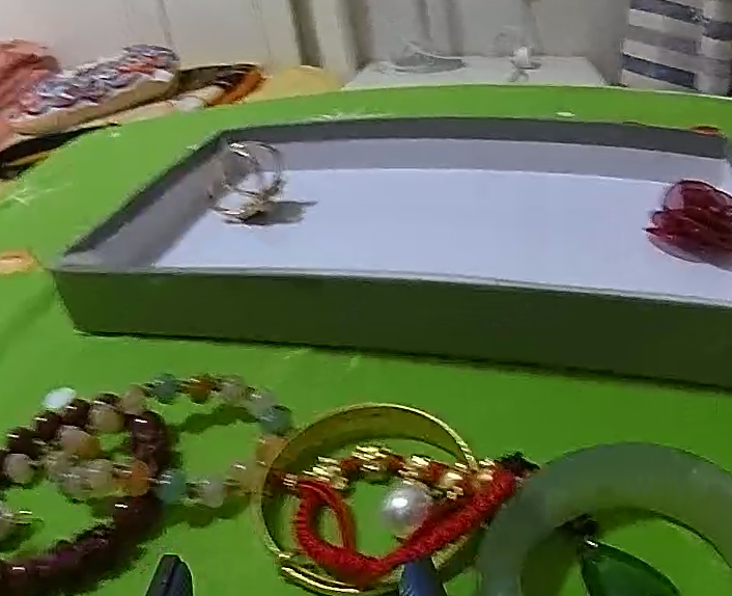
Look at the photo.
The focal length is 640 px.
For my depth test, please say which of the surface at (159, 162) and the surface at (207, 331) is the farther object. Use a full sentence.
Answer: As for the surface at (159, 162) and the surface at (207, 331), the farther away is the surface at (159, 162).
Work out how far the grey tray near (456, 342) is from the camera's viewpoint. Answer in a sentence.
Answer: The distance from the camera to the grey tray near (456, 342) comes out to 20.5 centimeters.
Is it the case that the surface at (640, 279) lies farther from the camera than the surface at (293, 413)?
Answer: Yes
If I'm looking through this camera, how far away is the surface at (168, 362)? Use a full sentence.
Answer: The z-distance from the camera to the surface at (168, 362) is 23.2 centimeters.
